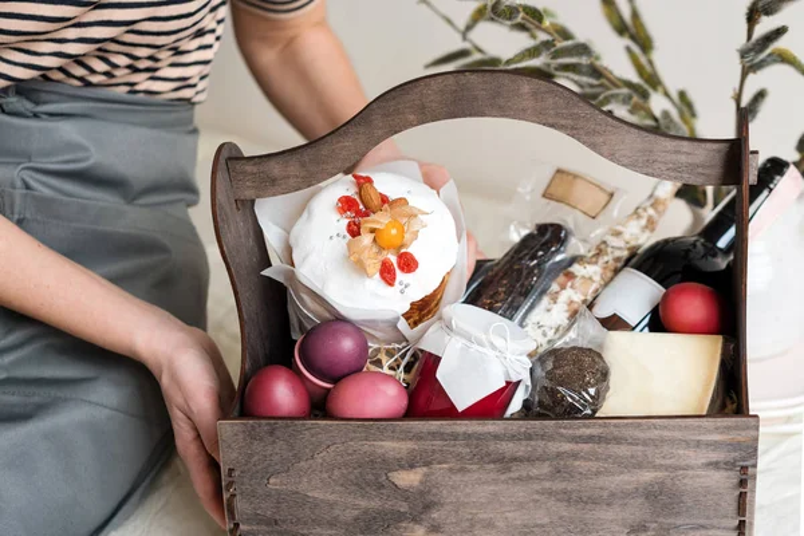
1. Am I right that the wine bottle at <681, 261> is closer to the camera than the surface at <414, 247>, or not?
No
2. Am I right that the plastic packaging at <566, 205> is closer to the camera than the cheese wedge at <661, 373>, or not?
No
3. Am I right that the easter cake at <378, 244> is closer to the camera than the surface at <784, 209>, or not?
Yes
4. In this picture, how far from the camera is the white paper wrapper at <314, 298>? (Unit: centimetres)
About 94.5 centimetres
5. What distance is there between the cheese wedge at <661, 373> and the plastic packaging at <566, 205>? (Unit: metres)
About 0.242 metres
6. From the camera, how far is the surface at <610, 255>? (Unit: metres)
About 1.061 metres
